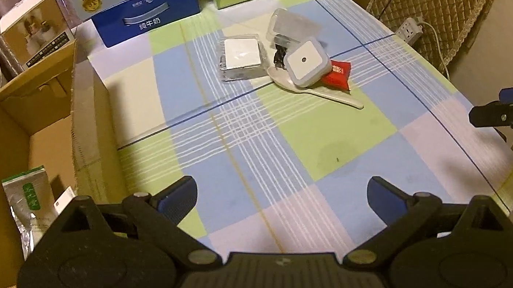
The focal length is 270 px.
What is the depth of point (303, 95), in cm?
42.2
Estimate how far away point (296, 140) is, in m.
0.375
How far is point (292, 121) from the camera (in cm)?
39.4
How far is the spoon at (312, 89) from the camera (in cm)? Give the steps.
Physical size ≈ 15.8 cm
Edges: (267, 73), (362, 108)
Apparent size = sqrt((362 - 267)^2 + (108 - 73)^2) = 101 px
Depth = focal length * physical size / apparent size = 270 * 15.8 / 101 = 42.2 cm
